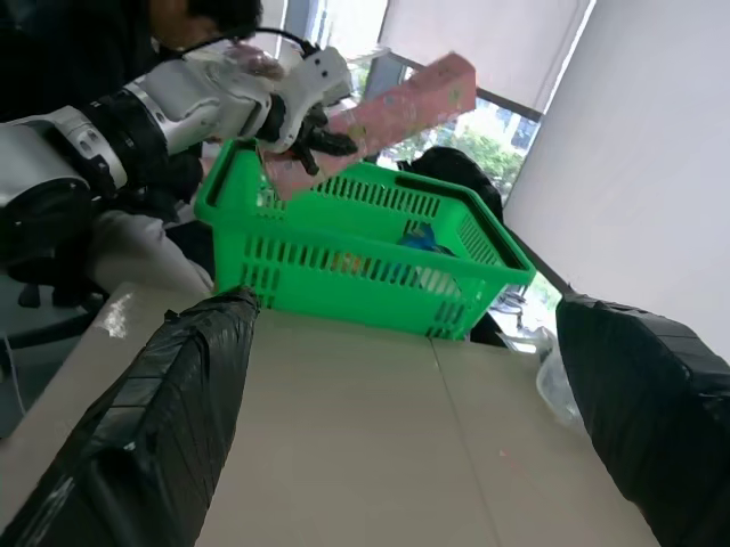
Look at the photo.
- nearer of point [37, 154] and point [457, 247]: Point [37, 154]
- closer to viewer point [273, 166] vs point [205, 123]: Point [205, 123]
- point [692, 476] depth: 6.2 cm
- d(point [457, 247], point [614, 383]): 70.4 cm
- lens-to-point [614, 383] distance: 7.9 cm
